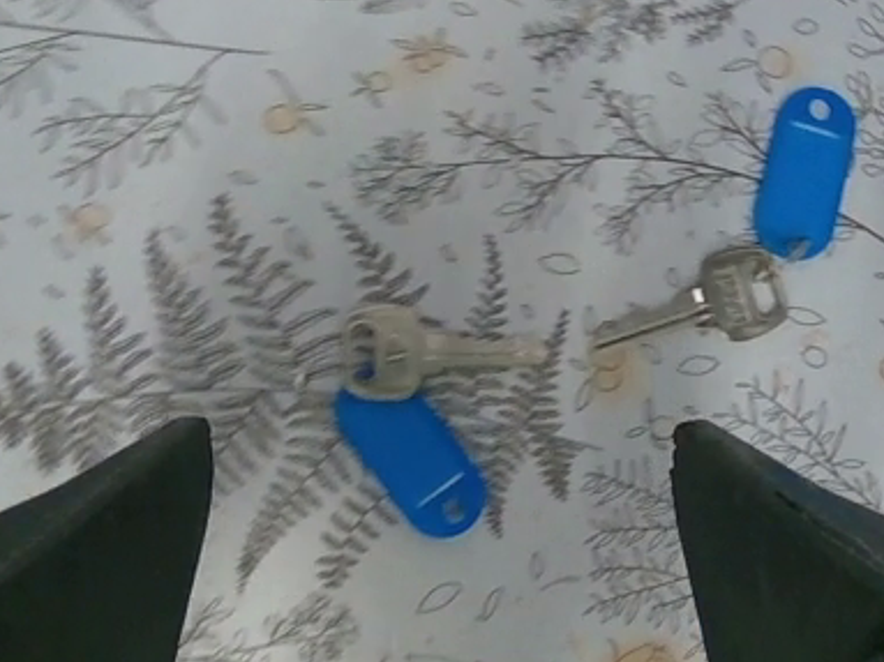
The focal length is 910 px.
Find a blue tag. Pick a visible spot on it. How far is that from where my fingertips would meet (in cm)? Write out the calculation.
Where the fingertips would meet: pixel (440, 444), depth ≈ 14.9 cm
Blue tag: pixel (808, 160), depth ≈ 24.0 cm
Ahead = object depth - fingertip depth = 24.0 - 14.9 = 9.1 cm
Right of the fingertips ≈ 9.8 cm
Down from the fingertips ≈ -6.4 cm
Distance = √(ahead² + right² + down²) = √(9.1² + 9.8² + (-6.4)²) = 14.8 cm
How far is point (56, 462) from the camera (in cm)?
23.1
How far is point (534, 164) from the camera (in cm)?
24.2
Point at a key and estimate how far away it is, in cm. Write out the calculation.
Pixel: (393, 354)
Edges: (345, 352), (543, 352)
Apparent span = 543 - 345 = 198 px
Real span ≈ 5.2 cm
Distance from the camera = focal length × real span / apparent span = 910 × 5.2 / 198 = 23.9 cm
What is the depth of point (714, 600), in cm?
13.0
